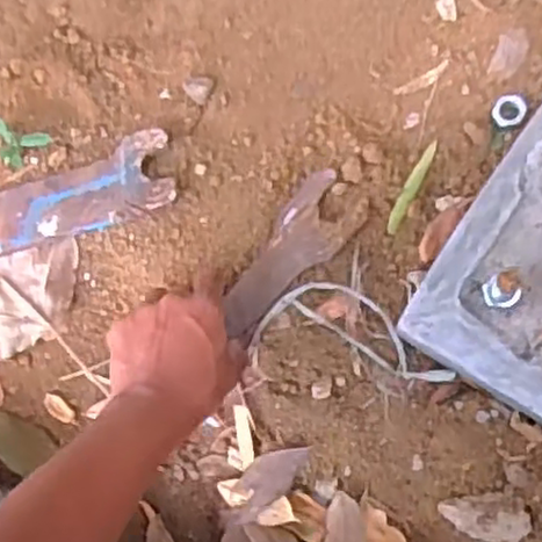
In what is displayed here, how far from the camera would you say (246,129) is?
2.262ft

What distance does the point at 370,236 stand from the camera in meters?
0.665

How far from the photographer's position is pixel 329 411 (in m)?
0.647

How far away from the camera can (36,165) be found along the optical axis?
0.682 m

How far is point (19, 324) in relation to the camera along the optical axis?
0.648 meters

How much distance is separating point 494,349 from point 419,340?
53 millimetres

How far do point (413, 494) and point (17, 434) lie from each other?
1.062 ft

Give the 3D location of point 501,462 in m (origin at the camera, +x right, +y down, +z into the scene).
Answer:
(0.176, 0.147, 0.618)

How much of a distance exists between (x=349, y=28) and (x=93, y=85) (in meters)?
0.213

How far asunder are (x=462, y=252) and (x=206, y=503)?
27.9 centimetres

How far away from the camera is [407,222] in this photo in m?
0.664

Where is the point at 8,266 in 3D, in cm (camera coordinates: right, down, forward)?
(-21.5, -0.2, 67.1)

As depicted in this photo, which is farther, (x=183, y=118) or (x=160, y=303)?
(x=183, y=118)

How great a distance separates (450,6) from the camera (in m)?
0.703

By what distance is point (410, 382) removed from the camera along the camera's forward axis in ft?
2.052

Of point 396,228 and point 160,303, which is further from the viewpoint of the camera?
point 396,228

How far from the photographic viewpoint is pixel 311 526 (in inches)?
24.82

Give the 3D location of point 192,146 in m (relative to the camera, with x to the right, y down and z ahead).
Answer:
(-0.065, -0.097, 0.687)

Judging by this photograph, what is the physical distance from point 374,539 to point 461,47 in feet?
1.299

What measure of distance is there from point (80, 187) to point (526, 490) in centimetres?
42.1
